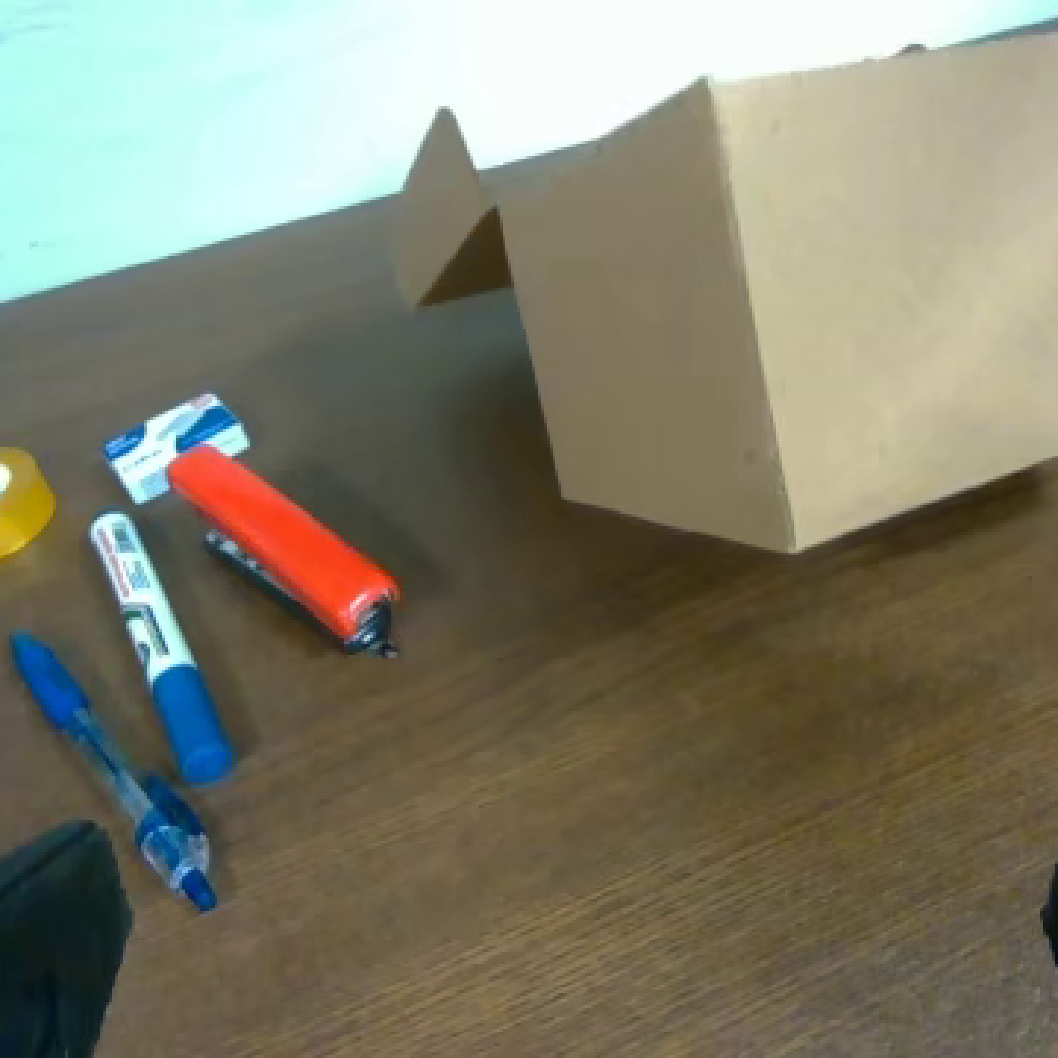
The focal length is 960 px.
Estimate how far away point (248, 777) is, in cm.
28.5
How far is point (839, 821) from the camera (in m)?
0.254
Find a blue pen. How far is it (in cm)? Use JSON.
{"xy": [168, 836], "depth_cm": 26.1}
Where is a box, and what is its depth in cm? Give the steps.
Pixel: (894, 268)
Edge pixels: (841, 69), (899, 512)
Size in the image = sqrt((899 - 841)^2 + (512 - 69)^2) = 447 px
Physical size ≈ 10.0 cm
Distance = focal length * physical size / size in the image = 960 * 10.0 / 447 = 21.5 cm
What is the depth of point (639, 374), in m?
0.255
